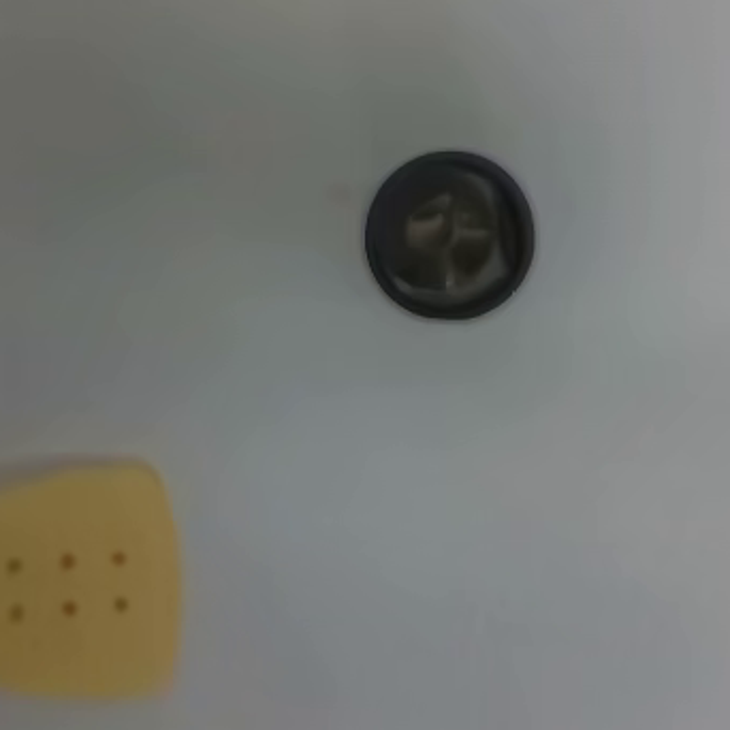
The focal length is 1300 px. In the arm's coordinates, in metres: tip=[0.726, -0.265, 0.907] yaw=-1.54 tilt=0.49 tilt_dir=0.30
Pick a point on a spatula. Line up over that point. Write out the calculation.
Spatula: at (58, 562)
Going straight down, the gripper lands at: (540, 553)
Gap right in the picture: about -0.099 m
Gap up in the picture: about -0.002 m
Picture right, in the arm's axes = (cos(yaw), sin(yaw)) = (cos(-1.54), sin(-1.54)) = (0.031, -1.000)
Picture up, in the arm's axes = (-sin(yaw), cos(yaw)) = (1.000, 0.031)
Move = gap right * picture right + gap up * picture up = -0.099 * (0.031, -1.000) + (-0.002) * (1.000, 0.031) = (-0.005, 0.099) m
New position = tip + move = (0.726, -0.265) + (-0.005, 0.099) = (0.721, -0.166) m
Distance to move = sqrt((-0.005)^2 + 0.099^2) = 0.099 m
Lined up to begin with (within 0.02 m)? 0.099 >= 0.02, so no
